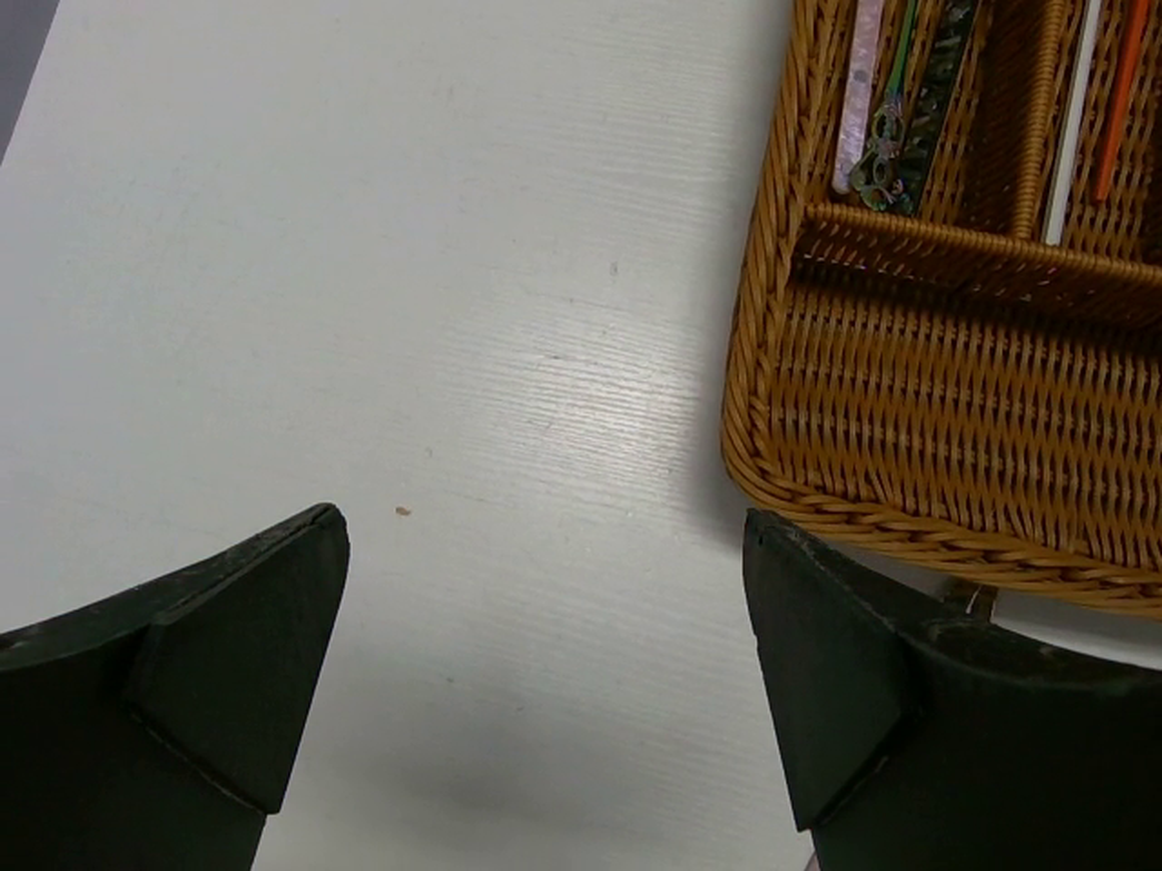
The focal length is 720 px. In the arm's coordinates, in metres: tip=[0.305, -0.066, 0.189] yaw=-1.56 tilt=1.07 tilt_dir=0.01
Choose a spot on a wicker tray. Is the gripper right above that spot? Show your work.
Wicker tray: at (941, 403)
Spot straight below the gripper: (555, 551)
Gap right in the picture ~ 0.177 m
Gap up in the picture ~ 0.067 m
Picture right, in the arm's axes = (cos(yaw), sin(yaw)) = (cos(-1.56), sin(-1.56)) = (0.011, -1.000)
Picture up, in the arm's axes = (-sin(yaw), cos(yaw)) = (1.000, 0.011)
Move = gap right * picture right + gap up * picture up = 0.177 * (0.011, -1.000) + 0.067 * (1.000, 0.011) = (0.069, -0.176) m
New position = tip + move = (0.305, -0.066) + (0.069, -0.176) = (0.374, -0.242) m
Length of the move = sqrt(0.069**2 + (-0.176)**2) = 0.189 m
Lined up (within 0.02 m)? 0.189 >= 0.02, so no
